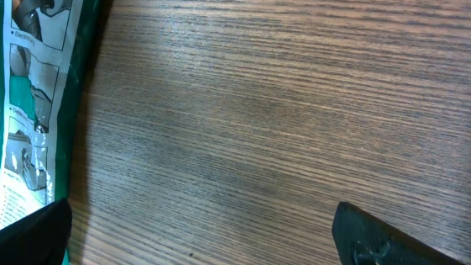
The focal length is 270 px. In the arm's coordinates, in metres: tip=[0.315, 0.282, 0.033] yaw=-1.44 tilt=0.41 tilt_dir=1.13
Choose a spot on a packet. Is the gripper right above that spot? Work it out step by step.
Packet: pixel (17, 9)
Where the gripper would land: (232, 167)
Error right in the picture ≈ -0.121 m
Error up in the picture ≈ 0.079 m
Picture right, in the arm's axes = (cos(yaw), sin(yaw)) = (cos(-1.44), sin(-1.44)) = (0.130, -0.991)
Picture up, in the arm's axes = (-sin(yaw), cos(yaw)) = (0.991, 0.130)
Move = error right · picture right + error up · picture up = -0.121 · (0.130, -0.991) + 0.079 · (0.991, 0.130) = (0.063, 0.130) m
Target = tip + move = (0.315, 0.282) + (0.063, 0.130) = (0.378, 0.412) m
Length of the move = √(0.063² + 0.130²) = 0.144 m
Lined up (within 0.02 m)? 0.144 ≥ 0.02, so no
